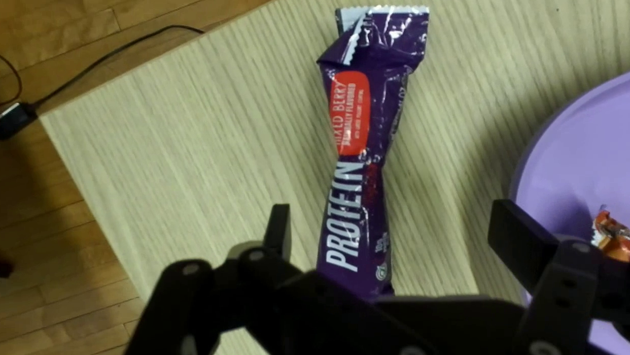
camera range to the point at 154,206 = 20.6 cm.
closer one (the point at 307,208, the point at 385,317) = The point at 385,317.
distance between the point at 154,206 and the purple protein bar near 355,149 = 11.9 cm.
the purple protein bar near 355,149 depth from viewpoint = 16.0 cm.
